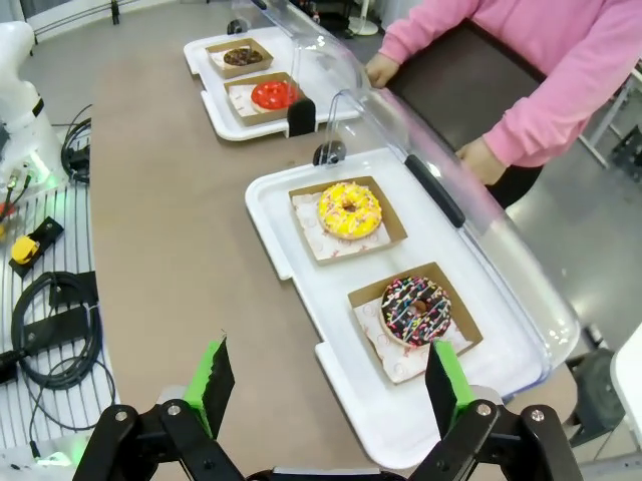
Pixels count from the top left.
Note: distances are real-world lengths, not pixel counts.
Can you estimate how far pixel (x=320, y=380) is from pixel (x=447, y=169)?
0.290 metres

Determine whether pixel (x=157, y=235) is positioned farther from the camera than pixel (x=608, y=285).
no

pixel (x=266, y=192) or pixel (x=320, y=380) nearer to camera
pixel (x=320, y=380)

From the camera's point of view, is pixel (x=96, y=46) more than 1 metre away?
yes

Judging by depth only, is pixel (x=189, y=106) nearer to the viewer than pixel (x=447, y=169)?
no

